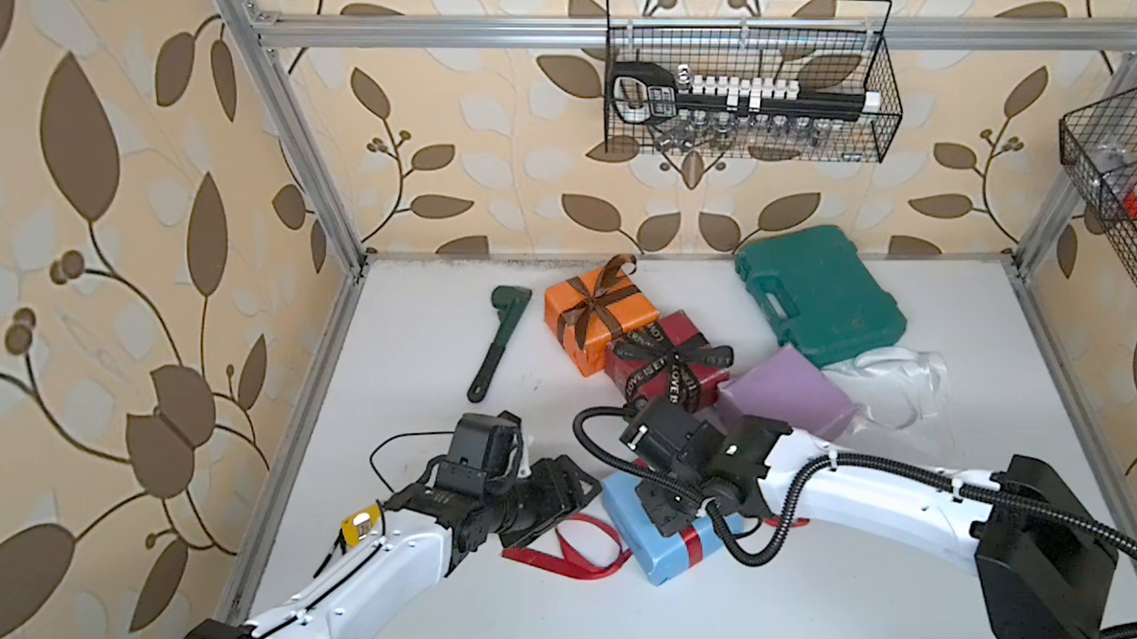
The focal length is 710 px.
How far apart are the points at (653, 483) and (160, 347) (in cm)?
57.6
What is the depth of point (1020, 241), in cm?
123.1
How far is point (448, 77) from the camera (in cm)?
99.9
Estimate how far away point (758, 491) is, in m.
0.593
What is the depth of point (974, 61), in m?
0.976
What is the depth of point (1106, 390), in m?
1.062
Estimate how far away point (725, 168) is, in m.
1.116
